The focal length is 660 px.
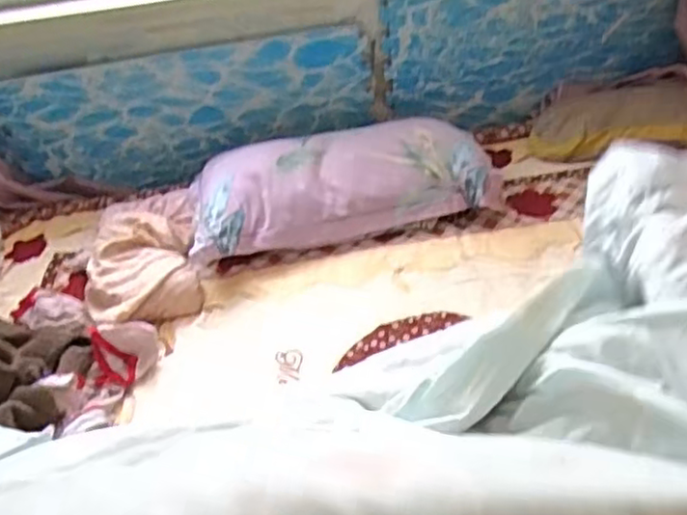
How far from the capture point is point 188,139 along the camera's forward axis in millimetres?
1906

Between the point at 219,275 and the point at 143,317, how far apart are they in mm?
212

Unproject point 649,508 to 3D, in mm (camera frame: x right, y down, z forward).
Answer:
(168, 138, 361)

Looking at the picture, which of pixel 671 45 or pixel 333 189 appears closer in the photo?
pixel 333 189

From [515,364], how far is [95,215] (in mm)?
1325

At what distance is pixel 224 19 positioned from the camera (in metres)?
1.826

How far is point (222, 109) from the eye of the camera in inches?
72.62

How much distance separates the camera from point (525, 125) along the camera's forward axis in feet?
5.884

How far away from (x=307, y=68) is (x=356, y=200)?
1.489 ft

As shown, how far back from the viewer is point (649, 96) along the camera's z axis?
1707 mm

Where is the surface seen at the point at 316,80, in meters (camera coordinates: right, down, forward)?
(-0.072, -0.478, 1.781)

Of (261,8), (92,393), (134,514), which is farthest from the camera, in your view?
(261,8)

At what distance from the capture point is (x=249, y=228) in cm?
149.3

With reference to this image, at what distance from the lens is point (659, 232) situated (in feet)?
2.920

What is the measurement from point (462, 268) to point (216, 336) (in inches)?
21.06

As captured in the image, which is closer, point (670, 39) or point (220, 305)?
point (220, 305)

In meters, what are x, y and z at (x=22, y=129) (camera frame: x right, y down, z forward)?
(-0.895, -0.357, 1.840)

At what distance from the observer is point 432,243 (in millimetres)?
1469

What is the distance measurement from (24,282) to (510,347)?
3.989ft

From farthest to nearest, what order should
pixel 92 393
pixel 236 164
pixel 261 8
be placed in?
pixel 261 8 > pixel 236 164 > pixel 92 393

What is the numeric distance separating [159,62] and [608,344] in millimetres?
1408

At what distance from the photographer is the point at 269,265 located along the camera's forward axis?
1.532 m
